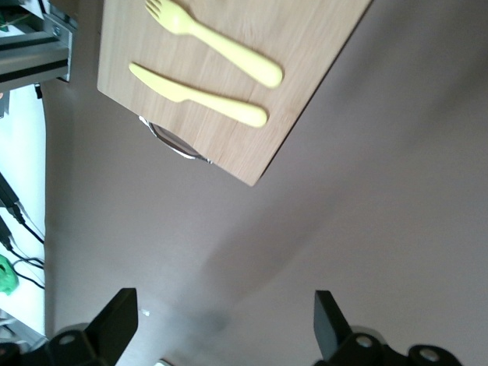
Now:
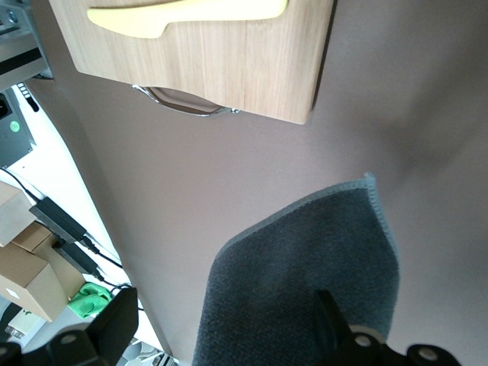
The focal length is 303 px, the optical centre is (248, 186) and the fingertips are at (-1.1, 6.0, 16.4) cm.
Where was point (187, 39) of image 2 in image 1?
[195, 111]
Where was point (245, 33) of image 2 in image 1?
[234, 125]
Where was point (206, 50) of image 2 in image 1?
[206, 122]
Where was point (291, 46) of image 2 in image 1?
[260, 143]
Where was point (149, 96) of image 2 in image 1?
[148, 127]
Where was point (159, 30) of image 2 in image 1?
[178, 99]
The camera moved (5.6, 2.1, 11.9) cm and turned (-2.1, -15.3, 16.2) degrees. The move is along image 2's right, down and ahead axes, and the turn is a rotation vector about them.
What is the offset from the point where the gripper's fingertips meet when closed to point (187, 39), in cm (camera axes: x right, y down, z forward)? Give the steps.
Same point in image 1: (195, 111)
Lens distortion: small
Without the rotation = (195, 111) rotated by (2.1, 15.3, -16.2) degrees = (255, 107)
Shift in x = 255 − 187 = 68 px
Pixels from centre = 255 − 248 = 7 px
Depth = (focal length × move right − pixels from centre × move ahead) / shift = (303 × 5.6 − 7 × 11.9) / 68 = (1696.8 − 83.3) / 68 = 1613.5 / 68 = 23.7 cm
Right of the camera ≈ -4.8 cm
Down from the camera ≈ -11.7 cm
From the fingertips = (right, down, depth) − fingertips = (-4.8, -11.7, 23.7) − (-1.1, 6.0, 16.4) = (-3.7, -17.7, 7.3) cm
Between the fingers? no
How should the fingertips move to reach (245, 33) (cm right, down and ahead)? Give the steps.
Same point in image 1: (234, 125)
Lens distortion: small
Without the rotation = (234, 125) rotated by (2.1, 15.3, -16.2) degrees = (296, 107)
Shift in y = 107 − 33 = 74 px
Pixels from centre = 107 − 186 = -79 px
Depth = (focal length × move down − pixels from centre × move ahead) / shift = (303 × 2.1 − (-79) × 11.9) / 74 = (636.3 − (-940.1)) / 74 = 1576.4 / 74 = 21.3 cm
Right of the camera ≈ -0.2 cm
Down from the camera ≈ -10.9 cm
From the fingertips = (right, down, depth) − fingertips = (-0.2, -10.9, 21.3) − (-1.1, 6.0, 16.4) = (0.9, -16.9, 4.9) cm
Between the fingers? no
